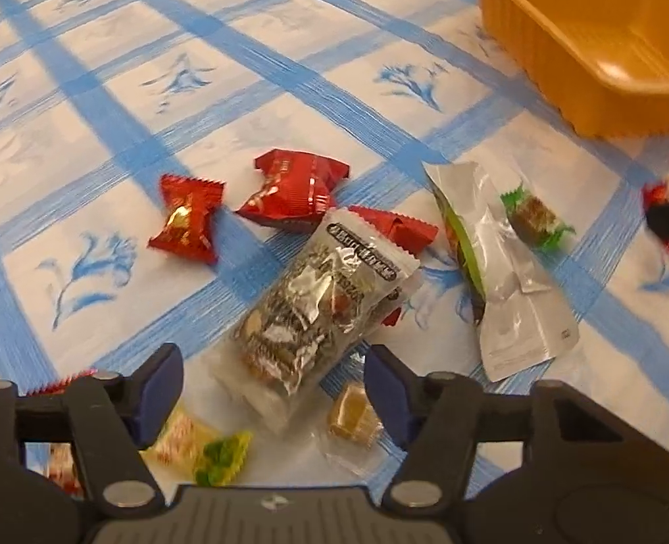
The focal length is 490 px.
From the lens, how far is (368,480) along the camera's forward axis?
181 mm

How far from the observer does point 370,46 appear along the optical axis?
35.0 centimetres

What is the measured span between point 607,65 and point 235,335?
406mm

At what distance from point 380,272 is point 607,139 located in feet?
0.782

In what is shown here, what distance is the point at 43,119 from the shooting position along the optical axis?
290 mm

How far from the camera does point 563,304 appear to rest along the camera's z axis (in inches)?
8.36

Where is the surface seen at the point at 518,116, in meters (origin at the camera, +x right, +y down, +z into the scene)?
(0.131, -0.105, 0.314)

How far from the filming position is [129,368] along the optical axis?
0.200 meters

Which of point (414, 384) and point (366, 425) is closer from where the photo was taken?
point (414, 384)

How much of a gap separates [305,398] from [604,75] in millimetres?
239

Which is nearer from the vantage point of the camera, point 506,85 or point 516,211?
point 516,211

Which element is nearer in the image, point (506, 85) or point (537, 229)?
point (537, 229)

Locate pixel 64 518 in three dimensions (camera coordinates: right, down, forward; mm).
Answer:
(-33, 33, 51)

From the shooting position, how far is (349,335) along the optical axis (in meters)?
0.183

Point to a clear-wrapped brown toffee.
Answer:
(355, 420)

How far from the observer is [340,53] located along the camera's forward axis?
1.118ft

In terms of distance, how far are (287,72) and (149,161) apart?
0.121 m

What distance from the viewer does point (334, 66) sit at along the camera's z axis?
0.330 meters
